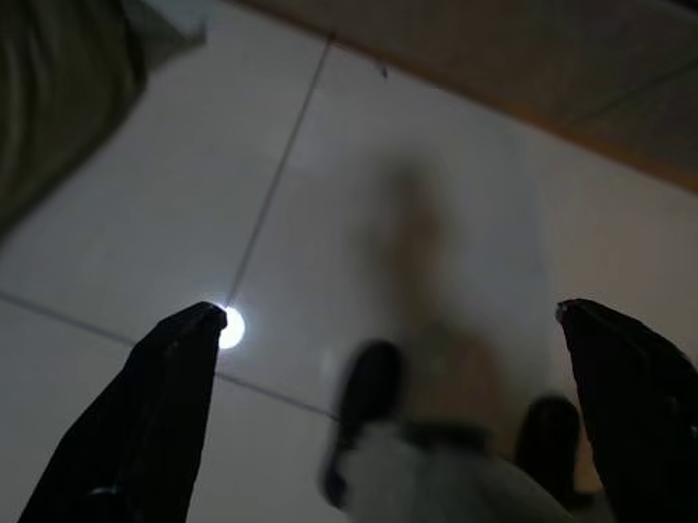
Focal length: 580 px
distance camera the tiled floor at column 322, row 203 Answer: 67.6 cm
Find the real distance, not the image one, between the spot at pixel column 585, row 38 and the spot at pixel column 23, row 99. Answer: 49.8 cm
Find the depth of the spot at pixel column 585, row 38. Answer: 45.4 cm
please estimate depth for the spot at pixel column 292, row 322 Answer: 67.2 cm
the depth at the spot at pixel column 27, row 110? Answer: 54.7 cm
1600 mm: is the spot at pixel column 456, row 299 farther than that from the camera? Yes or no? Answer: No
